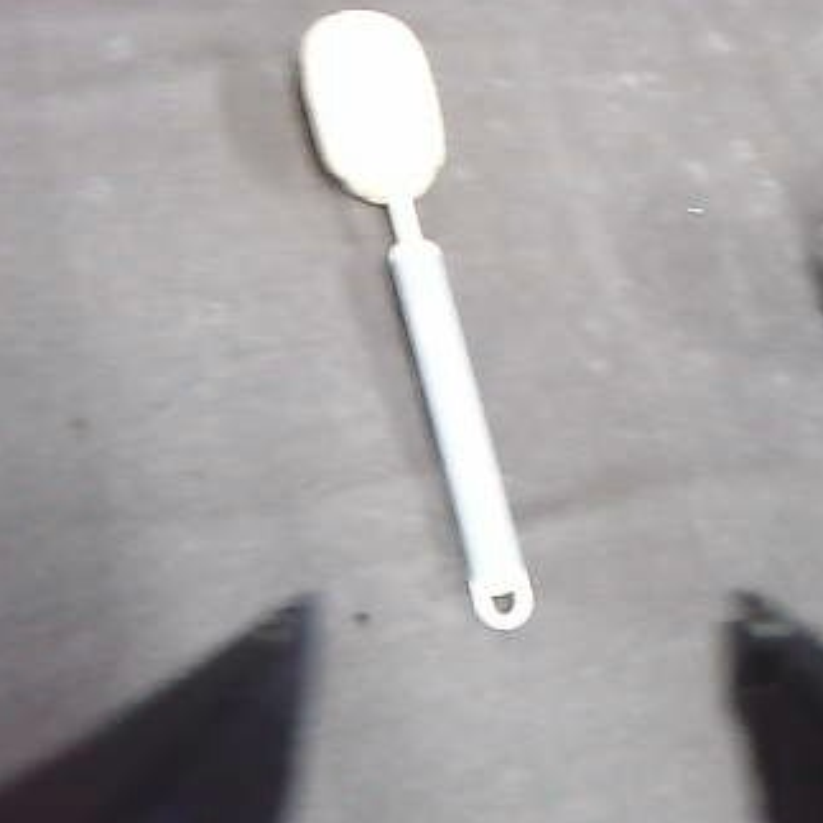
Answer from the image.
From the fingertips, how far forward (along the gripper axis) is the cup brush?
0.338 m
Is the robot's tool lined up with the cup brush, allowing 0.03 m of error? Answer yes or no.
No
